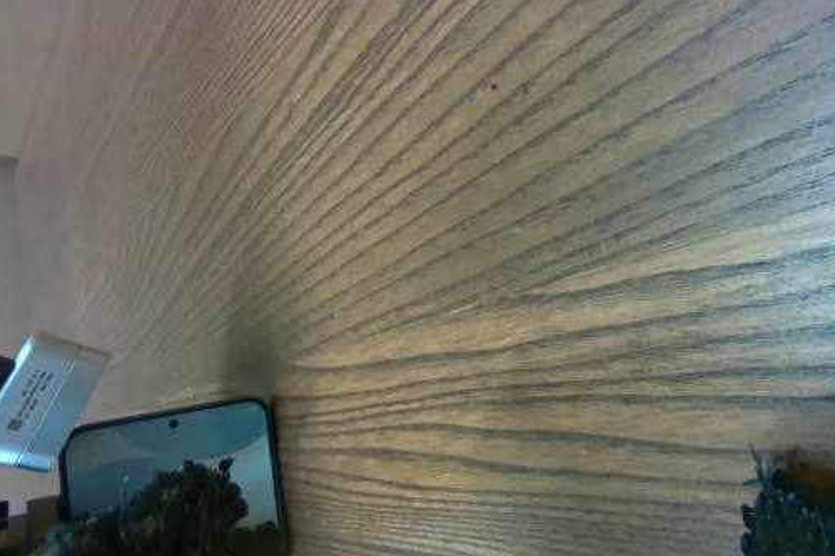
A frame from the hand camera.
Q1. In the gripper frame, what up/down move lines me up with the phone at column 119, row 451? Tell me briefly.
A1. Move the gripper 3.0 in down.

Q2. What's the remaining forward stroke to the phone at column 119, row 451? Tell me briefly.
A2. Looks like 3.8 in.

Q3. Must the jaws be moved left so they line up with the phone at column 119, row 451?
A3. Yes.

